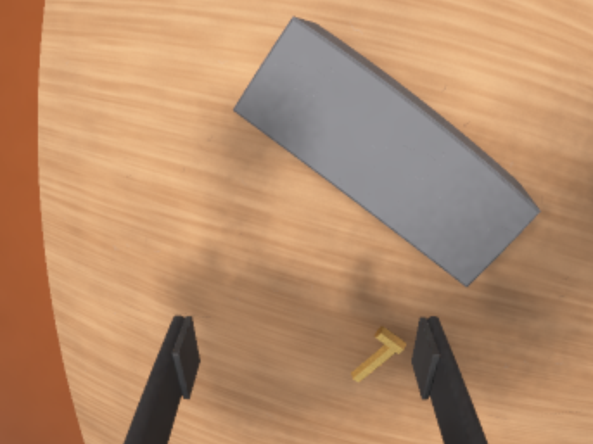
Give me the difference in range between the hex key located at 381,355 and the spot at 531,152, the first being farther.
5.5 cm
Please tell me the depth of the spot at 510,413 as seen from the camera.
23.9 cm
what is distance of the block located at 386,151 to the camera
15.7 cm
